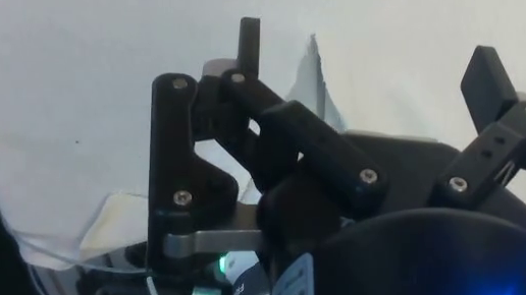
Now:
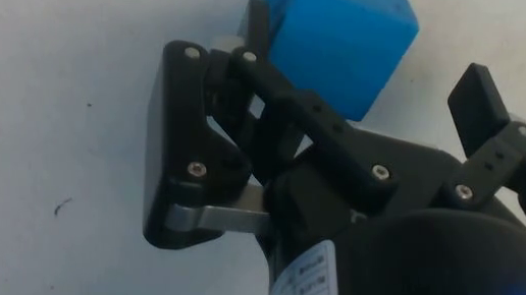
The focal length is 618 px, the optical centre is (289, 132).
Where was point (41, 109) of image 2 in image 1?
out of view
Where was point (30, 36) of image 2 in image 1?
out of view
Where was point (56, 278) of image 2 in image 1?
[134, 42]
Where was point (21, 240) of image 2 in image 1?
[116, 11]
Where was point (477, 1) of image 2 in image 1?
out of view
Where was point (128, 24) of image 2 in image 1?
out of view
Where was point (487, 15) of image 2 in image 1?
out of view
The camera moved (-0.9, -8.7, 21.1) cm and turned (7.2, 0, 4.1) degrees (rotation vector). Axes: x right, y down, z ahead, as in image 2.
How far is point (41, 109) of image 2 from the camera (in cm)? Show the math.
Match in image 1: out of view, so can't triangulate
Depth by eye ≈ 29.8 cm
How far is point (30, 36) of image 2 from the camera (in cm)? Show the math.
Match in image 1: out of view, so can't triangulate
Depth by eye ≈ 27.4 cm
